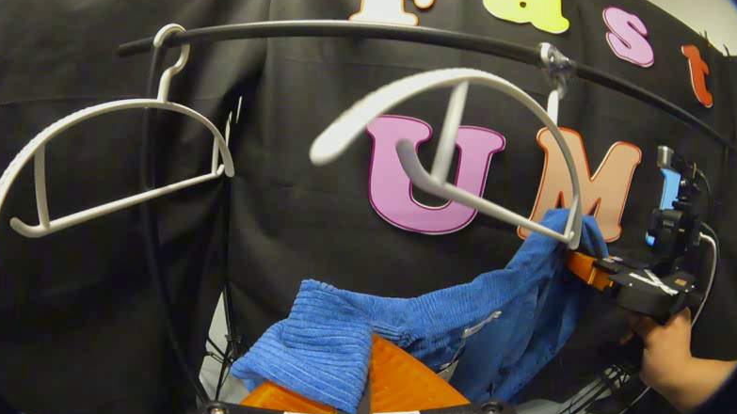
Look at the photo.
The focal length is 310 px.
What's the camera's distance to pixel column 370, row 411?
~7.3 centimeters.
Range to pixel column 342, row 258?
~72.3 centimeters.
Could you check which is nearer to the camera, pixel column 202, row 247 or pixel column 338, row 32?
Pixel column 338, row 32.
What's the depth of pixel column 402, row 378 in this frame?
~9.6 centimeters.
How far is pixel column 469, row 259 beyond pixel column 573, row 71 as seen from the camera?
~47.8 centimeters.
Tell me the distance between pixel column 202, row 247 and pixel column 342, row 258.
~34.6 centimeters.
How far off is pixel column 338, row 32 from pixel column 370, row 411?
~26.0 centimeters.
